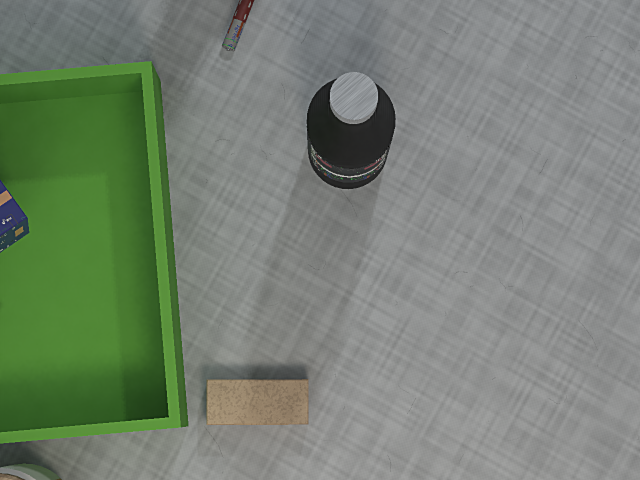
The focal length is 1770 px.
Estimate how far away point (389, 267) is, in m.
1.320
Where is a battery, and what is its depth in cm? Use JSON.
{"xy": [237, 24], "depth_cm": 132.6}
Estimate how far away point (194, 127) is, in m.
1.330
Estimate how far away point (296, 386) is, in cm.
129.0
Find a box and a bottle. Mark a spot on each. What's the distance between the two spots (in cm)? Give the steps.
Box: pixel (257, 402), depth ≈ 128.9 cm
Bottle: pixel (349, 131), depth ≈ 114.1 cm
Offset in the image plane ≈ 19.9 cm
Depth offset = 128.9 − 114.1 = 14.8 cm
Distance = √(offset in the image plane² + depth offset²) = √(19.9² + 14.8²) = 24.8 cm
